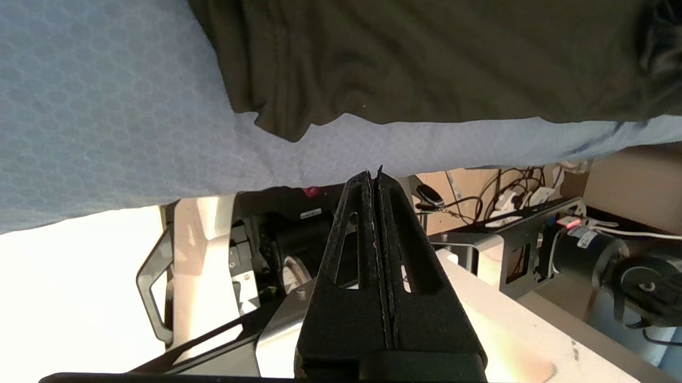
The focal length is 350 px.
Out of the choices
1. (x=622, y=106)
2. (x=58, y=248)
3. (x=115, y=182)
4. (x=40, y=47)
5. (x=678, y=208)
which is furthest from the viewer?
(x=678, y=208)

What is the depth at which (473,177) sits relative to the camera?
1.125m

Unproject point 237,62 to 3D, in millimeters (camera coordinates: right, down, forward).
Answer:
(-48, -62, 158)

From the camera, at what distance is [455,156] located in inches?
12.05

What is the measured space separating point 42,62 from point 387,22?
162 millimetres

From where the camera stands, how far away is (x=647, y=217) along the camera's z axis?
1.143 metres

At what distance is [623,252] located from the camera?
493mm

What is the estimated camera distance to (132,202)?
20.7cm

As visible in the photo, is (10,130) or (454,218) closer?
(10,130)

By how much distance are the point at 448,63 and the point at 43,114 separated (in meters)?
0.221

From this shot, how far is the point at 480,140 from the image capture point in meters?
0.303

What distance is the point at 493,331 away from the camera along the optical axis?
328mm

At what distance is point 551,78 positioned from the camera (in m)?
0.275

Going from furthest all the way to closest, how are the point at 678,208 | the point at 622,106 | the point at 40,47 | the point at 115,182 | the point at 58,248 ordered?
1. the point at 678,208
2. the point at 58,248
3. the point at 622,106
4. the point at 115,182
5. the point at 40,47

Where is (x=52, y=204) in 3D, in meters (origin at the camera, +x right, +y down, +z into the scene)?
(-0.154, 0.003, 0.181)

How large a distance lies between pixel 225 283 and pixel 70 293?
21.8 centimetres

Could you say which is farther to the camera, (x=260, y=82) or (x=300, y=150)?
(x=300, y=150)

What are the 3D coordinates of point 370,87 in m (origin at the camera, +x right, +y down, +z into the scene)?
(0.016, -0.062, 0.193)

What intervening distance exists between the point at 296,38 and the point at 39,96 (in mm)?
112

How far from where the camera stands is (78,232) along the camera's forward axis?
18.65 inches

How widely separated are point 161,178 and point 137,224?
37.9 centimetres

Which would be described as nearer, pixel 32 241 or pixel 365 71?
pixel 365 71

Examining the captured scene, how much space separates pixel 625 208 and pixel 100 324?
5.027ft
